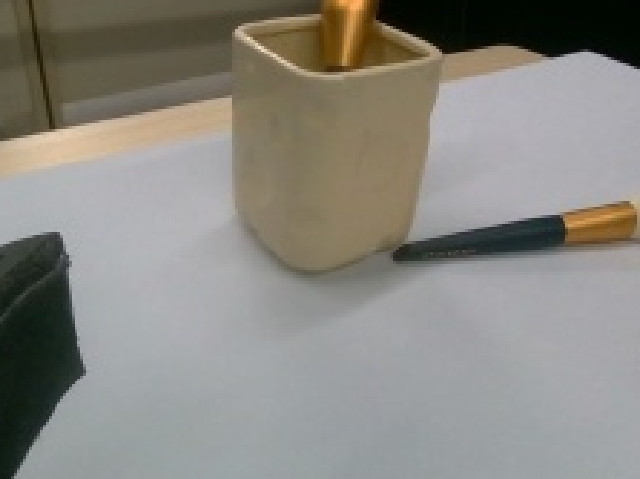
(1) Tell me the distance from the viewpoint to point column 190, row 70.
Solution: About 162.8 centimeters.
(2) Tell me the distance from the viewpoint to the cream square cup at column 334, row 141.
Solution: About 27.1 centimeters.
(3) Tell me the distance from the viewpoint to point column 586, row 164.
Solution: About 44.5 centimeters.
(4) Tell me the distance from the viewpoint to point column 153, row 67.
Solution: About 156.0 centimeters.
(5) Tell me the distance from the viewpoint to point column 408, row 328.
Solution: About 29.3 centimeters.
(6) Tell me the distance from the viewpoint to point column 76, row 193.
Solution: About 36.6 centimeters.
